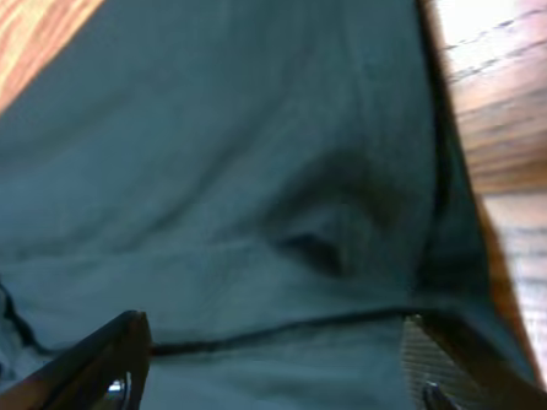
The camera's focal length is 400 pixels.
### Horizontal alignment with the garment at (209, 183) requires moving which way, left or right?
Left.

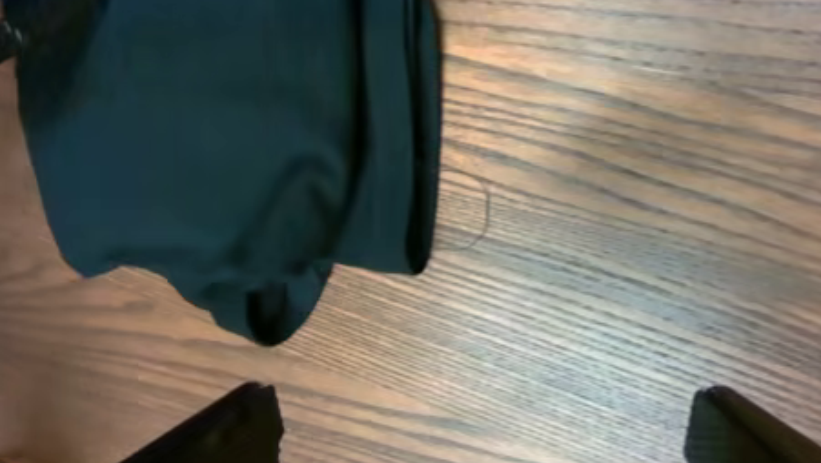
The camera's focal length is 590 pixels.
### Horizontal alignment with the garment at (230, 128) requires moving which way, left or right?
Left.

